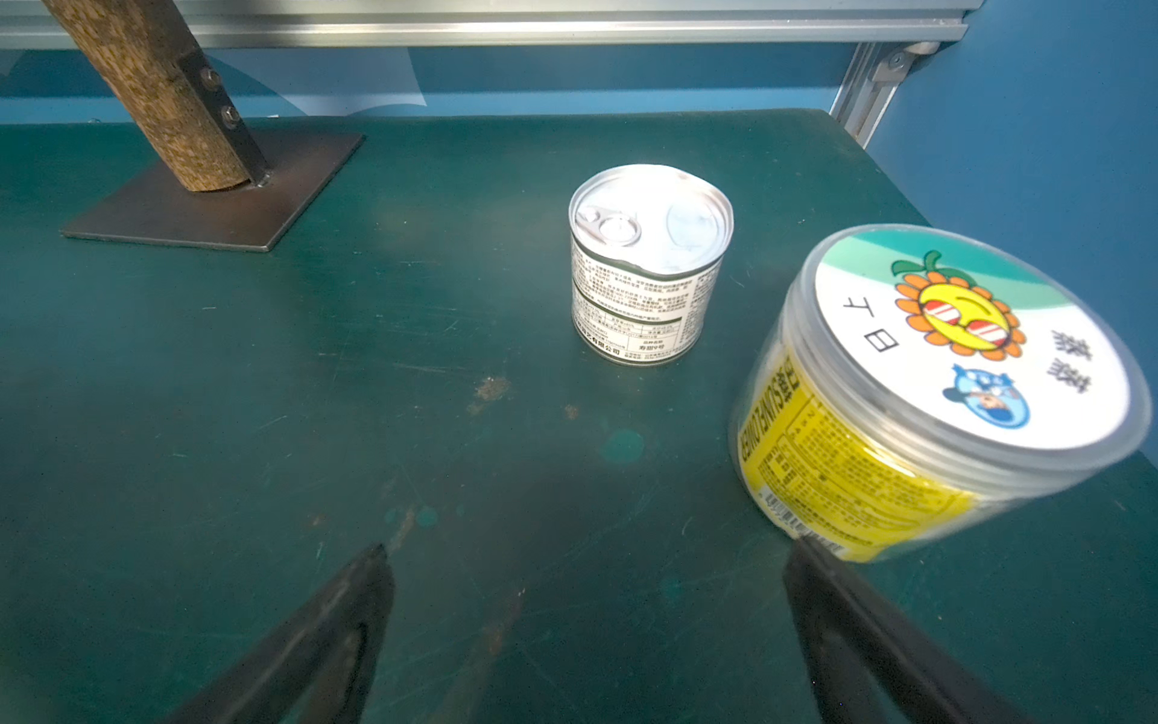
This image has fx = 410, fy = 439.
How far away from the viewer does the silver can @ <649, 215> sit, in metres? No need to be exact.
The range from the camera to the silver can @ <649, 215> is 0.20 m.
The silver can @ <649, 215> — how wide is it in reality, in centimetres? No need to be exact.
The silver can @ <649, 215> is approximately 7 cm in width.
